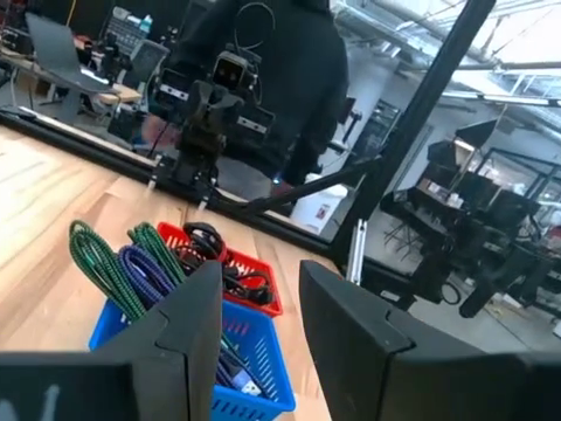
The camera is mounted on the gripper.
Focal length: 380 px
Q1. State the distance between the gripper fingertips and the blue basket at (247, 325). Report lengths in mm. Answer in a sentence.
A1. From the end effector fingertips to the blue basket at (247, 325) it is 275 millimetres.

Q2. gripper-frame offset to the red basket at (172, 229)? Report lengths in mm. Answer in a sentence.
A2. Using the gripper's own axes, the move from the fingertips to the red basket at (172, 229) is 80 millimetres to the left, 121 millimetres down and 333 millimetres forward.

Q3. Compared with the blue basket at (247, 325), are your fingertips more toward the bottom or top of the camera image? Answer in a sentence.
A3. The fingertips are closer to the top edge than the blue basket at (247, 325).

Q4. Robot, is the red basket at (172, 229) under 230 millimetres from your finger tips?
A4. No

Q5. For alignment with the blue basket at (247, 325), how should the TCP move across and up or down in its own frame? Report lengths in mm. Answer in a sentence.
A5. To center the blue basket at (247, 325) on the tool axis, the gripper moves 7 millimetres to the right and 173 millimetres down.

